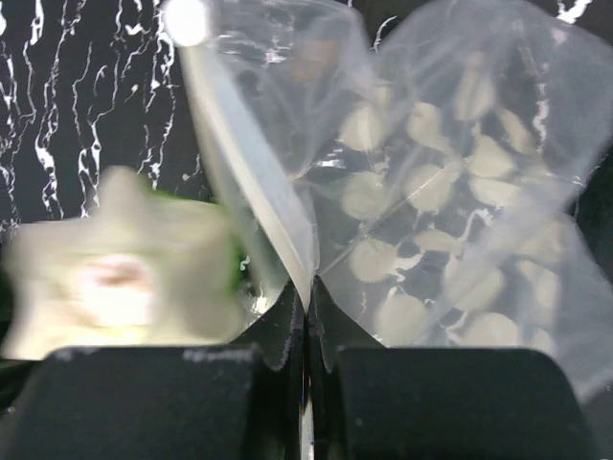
The distance between the lens and the surface at [441, 337] is 10.3 inches.
The vector from the surface at [423, 134] to the surface at [582, 352] has a length of 7.0 inches.
The surface at [423, 134] has a depth from the camera of 10.1 inches.
Weighing the surface at [94, 321] against the surface at [250, 42] for camera distance, the nearer is the surface at [94, 321].
The distance from the camera to the surface at [547, 318] is 9.6 inches.
